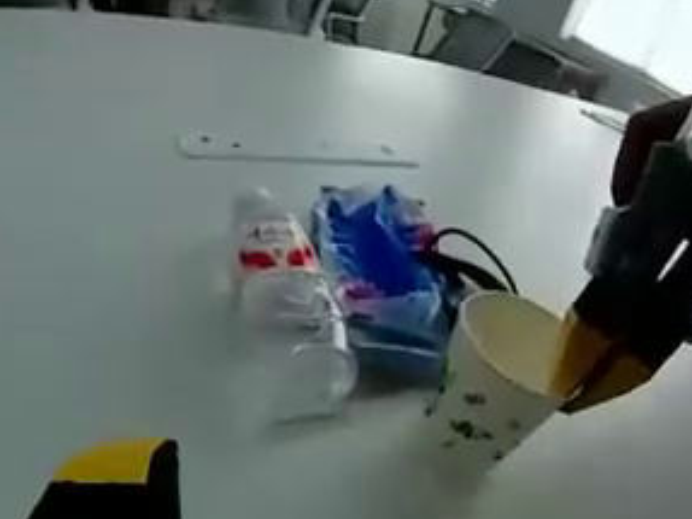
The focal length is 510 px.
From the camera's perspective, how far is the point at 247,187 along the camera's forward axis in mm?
465

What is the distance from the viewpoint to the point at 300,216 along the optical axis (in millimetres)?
450

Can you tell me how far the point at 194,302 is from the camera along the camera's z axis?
0.326 m

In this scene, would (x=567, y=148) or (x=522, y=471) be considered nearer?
(x=522, y=471)

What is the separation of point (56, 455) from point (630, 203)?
29.5 centimetres

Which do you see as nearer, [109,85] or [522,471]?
[522,471]

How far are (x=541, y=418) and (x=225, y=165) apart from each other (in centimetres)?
37.8

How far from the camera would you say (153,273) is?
33.6 centimetres

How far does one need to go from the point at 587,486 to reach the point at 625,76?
2.714 m

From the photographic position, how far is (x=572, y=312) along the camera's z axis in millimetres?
212

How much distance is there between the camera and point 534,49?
7.620ft

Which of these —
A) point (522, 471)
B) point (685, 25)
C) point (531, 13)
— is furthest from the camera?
point (531, 13)

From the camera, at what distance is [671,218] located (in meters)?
0.181

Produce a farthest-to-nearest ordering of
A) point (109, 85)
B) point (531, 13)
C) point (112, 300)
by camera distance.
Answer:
1. point (531, 13)
2. point (109, 85)
3. point (112, 300)

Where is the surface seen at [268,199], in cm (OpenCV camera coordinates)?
(-5.7, -4.3, 37.1)

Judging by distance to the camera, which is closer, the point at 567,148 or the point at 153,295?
the point at 153,295

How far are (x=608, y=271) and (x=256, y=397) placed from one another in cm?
19.6

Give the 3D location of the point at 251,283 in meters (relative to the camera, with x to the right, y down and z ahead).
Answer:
(-0.054, 0.014, 0.289)

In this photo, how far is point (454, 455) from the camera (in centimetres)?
25.0

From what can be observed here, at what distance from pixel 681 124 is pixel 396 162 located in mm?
430

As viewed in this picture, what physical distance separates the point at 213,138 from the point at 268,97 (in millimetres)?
181

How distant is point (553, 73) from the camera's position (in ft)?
7.380

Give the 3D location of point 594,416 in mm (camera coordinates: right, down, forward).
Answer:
(174, 118, 325)
